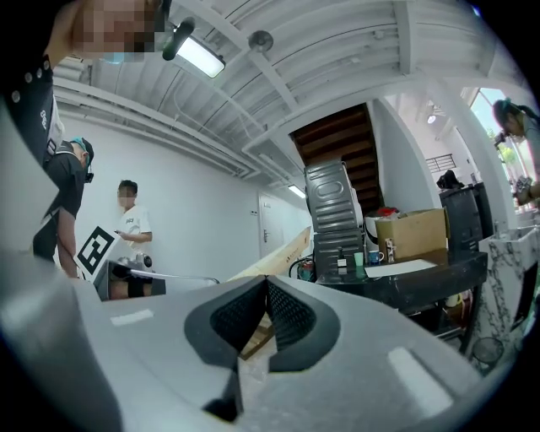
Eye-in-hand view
depth of the spot at pixel (332,109)
Report lengths in cm.
127 cm
dist the spot at pixel (278,175) to the spot at pixel (199,258)? Report lengths in cm.
229 cm
Estimate how far from the lens the spot at pixel (174,188) is. Report lengths in cm.
159 cm
If you measured from the camera, would the spot at pixel (278,175) or the spot at pixel (179,187) be closer?
The spot at pixel (179,187)
How far back from the lens is the spot at pixel (199,258)? Report lengths in cm.
169 cm
depth from camera for the spot at pixel (317,255)
Report lengths in cm.
129 cm
what depth is the spot at pixel (346,229) at
Report lengths in cm.
116 cm
